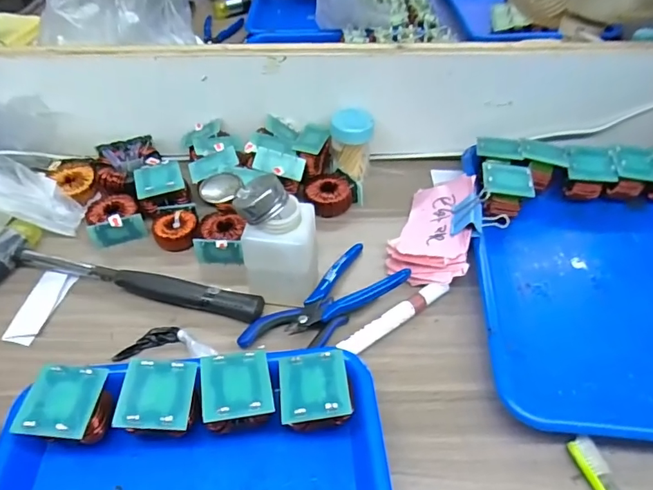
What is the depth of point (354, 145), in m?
0.49
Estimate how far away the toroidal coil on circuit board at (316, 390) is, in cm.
32.4
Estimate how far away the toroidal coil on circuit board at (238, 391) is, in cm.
32.7
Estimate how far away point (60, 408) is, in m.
0.30
